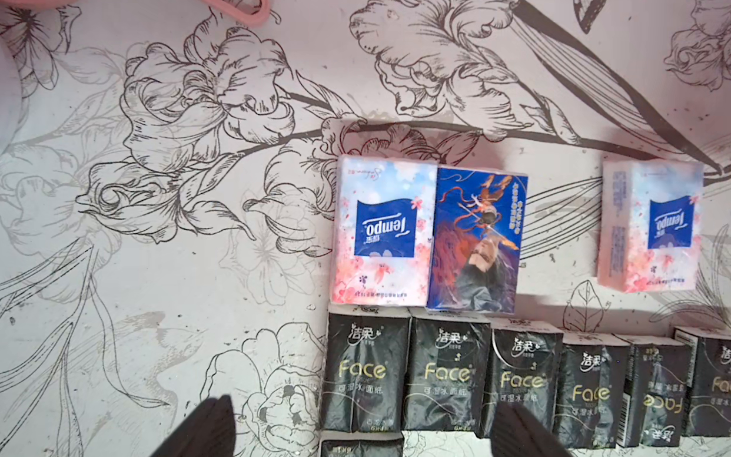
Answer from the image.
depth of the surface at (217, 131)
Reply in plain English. Depth: 217 mm.
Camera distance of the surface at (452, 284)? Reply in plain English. I'd say 219 mm.
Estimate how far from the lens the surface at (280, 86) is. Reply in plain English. The surface at (280, 86) sits about 219 mm away.
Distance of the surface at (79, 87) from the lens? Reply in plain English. About 204 mm from the camera.
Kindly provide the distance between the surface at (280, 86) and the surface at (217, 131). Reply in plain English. Roughly 41 mm in a straight line.
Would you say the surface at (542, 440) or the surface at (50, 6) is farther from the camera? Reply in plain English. the surface at (50, 6)
